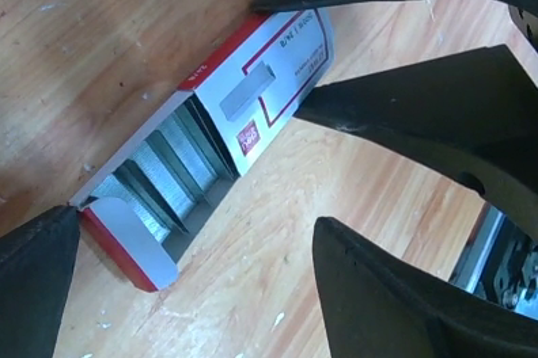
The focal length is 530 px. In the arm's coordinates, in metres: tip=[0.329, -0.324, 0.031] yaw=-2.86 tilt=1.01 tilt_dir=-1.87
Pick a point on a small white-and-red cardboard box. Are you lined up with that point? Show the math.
Small white-and-red cardboard box: pixel (147, 202)
Where the gripper would land if lowered vertically: (145, 211)
Gap right in the image ≈ 0.001 m
Gap up in the image ≈ 0.003 m
Image right, in the arm's axes = (cos(yaw), sin(yaw)) = (cos(-2.86), sin(-2.86)) = (-0.961, -0.278)
Image up, in the arm's axes = (-sin(yaw), cos(yaw)) = (0.278, -0.961)
Move = gap right × image right + gap up × image up = 0.001 × (-0.961, -0.278) + 0.003 × (0.278, -0.961) = (0.000, -0.003) m
Target = tip + move = (0.329, -0.324) + (0.000, -0.003) = (0.329, -0.327) m
Distance to move = √(0.000² + (-0.003)²) = 0.003 m
Lined up (within 0.02 m)? 0.003 < 0.02, so yes
